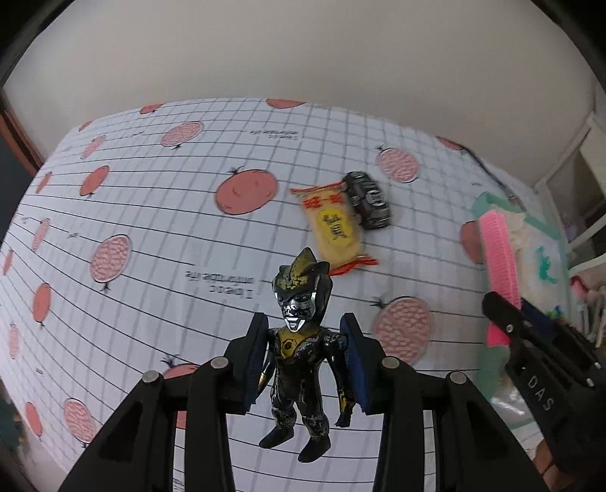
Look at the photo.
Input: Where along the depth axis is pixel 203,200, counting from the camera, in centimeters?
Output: 22.8 centimeters
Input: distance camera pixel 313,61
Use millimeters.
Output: 273 millimeters
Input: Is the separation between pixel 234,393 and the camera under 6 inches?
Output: Yes
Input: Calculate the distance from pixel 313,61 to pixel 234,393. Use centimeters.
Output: 42.0 centimeters
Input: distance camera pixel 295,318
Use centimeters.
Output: 10.5 centimeters
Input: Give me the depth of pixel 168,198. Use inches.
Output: 9.0 inches
